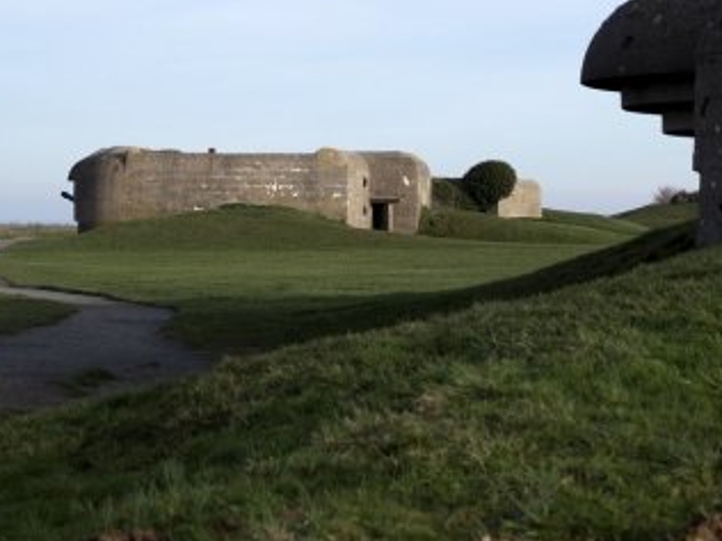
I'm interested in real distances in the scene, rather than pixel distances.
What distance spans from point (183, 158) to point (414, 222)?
348 inches

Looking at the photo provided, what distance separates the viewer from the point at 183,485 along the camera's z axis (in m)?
8.61

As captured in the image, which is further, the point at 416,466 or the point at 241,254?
the point at 241,254

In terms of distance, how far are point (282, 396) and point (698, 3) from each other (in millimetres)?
10866

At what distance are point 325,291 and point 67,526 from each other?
22.8 metres

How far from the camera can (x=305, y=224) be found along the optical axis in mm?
53558

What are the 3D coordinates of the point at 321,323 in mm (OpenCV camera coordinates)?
(-525, 685, 23517)

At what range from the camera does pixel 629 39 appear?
67.8 feet

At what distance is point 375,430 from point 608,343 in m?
1.92

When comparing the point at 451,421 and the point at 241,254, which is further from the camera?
the point at 241,254

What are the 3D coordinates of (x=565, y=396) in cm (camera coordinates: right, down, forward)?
(105, 64, 914)

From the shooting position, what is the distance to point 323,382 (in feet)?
36.0

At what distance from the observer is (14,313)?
2714 centimetres

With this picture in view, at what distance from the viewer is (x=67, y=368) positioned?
20.3 metres

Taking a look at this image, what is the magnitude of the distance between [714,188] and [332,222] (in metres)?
37.4

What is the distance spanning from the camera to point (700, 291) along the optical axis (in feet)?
38.5

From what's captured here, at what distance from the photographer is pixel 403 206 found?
63.1 m

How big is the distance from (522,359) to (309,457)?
205 cm

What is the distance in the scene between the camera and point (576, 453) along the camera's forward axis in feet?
26.9

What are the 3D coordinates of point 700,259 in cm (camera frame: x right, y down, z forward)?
(261, -9, 1361)
